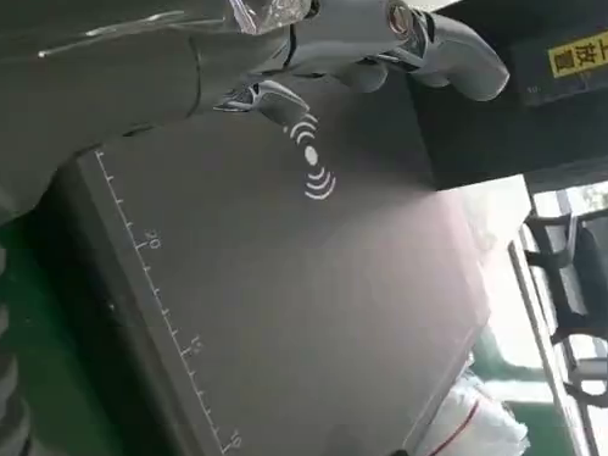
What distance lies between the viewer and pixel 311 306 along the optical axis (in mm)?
328

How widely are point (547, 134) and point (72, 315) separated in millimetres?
337

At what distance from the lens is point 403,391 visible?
394 mm

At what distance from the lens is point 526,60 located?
1.220 ft

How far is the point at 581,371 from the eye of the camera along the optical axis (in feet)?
6.765

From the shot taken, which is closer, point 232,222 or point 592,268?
point 232,222

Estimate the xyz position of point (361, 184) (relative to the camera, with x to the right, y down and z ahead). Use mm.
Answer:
(44, -33, 394)

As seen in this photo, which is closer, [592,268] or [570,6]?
[570,6]

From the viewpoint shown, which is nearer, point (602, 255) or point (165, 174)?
point (165, 174)

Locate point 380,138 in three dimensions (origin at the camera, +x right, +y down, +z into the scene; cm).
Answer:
(6.3, -7.4, 42.2)

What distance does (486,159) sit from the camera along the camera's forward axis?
425 mm

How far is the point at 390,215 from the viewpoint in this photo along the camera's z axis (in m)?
0.416

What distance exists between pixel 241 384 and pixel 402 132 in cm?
26.3

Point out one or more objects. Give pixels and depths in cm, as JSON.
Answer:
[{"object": "platform", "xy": [267, 282], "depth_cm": 30.3}]

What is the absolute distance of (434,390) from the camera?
43.0 centimetres

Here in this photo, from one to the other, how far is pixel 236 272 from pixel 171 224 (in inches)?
1.83

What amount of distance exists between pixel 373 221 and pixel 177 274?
18.2 centimetres

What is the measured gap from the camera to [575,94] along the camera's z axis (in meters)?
0.360
